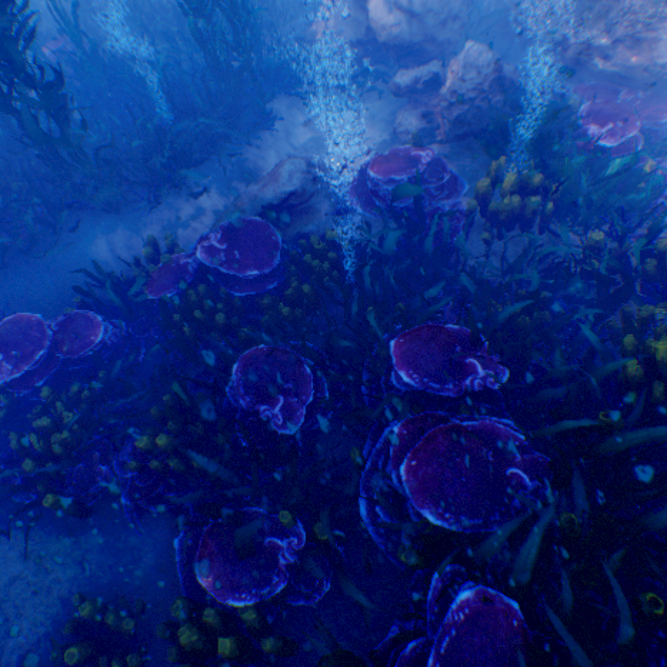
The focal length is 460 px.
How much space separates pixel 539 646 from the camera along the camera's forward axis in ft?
10.5

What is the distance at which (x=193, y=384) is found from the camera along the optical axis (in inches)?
240

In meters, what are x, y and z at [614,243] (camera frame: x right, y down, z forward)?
(3.61, -1.17, 6.01)

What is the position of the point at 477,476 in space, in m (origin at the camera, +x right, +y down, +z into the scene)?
(1.10, 1.09, 3.60)

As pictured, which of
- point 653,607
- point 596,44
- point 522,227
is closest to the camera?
point 653,607

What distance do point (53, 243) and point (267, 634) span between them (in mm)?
6799

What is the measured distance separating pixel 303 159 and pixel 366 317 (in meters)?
3.37

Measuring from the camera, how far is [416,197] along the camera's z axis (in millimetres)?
6462

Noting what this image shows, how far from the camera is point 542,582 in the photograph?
10.4 feet

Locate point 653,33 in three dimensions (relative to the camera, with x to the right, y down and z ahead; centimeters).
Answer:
(493, -466, 713)

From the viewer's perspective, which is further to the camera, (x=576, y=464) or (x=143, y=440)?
(x=143, y=440)

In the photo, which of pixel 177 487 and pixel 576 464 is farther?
pixel 177 487

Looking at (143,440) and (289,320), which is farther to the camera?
(289,320)

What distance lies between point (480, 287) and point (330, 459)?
2.83 metres

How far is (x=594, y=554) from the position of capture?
3.15m

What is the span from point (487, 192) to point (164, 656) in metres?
6.74

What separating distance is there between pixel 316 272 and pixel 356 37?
19.9 ft

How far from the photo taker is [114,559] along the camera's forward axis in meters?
4.93

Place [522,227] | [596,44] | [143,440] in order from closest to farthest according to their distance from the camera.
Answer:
[143,440], [522,227], [596,44]

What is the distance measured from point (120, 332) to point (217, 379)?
6.04ft

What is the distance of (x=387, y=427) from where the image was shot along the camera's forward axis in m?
4.59

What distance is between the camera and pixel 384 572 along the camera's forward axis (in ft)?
13.8

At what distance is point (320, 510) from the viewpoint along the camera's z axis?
15.5 feet
